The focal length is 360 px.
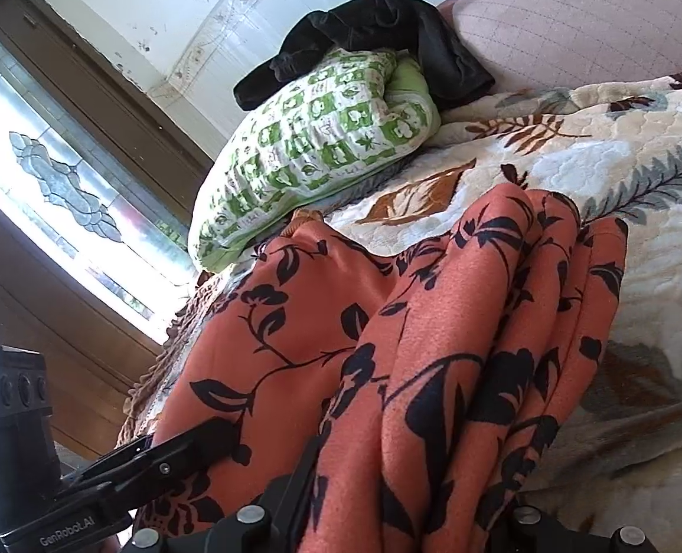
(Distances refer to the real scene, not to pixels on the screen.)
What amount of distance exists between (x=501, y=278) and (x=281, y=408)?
0.12 metres

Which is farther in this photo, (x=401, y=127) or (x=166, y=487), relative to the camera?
(x=401, y=127)

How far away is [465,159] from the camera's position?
1.399 feet

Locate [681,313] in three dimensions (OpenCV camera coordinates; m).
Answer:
(0.197, 0.009, 0.142)

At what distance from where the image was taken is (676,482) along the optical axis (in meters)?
0.09

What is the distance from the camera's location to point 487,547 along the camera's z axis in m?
0.06

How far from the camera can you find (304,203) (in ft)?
1.93

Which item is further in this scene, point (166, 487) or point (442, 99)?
point (442, 99)

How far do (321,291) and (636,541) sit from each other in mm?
201

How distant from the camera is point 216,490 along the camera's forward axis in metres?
0.14

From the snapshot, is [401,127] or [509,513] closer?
[509,513]

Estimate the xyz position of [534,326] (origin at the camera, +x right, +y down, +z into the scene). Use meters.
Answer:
(0.055, 0.013, 0.093)

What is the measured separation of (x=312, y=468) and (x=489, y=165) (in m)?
0.37

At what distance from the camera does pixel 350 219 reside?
47.3cm

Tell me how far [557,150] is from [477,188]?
10.2 cm

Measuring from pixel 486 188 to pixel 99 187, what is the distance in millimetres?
1084

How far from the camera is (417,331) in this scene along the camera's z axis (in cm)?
9.5

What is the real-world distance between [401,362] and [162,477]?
12.4 centimetres

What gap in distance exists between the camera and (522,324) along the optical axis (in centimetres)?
9.4

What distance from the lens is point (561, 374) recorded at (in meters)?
0.09

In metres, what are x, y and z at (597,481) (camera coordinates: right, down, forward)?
(0.120, 0.091, 0.117)

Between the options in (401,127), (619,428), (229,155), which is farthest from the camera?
(229,155)

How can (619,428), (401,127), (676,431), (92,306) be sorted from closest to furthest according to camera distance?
(676,431) → (619,428) → (401,127) → (92,306)
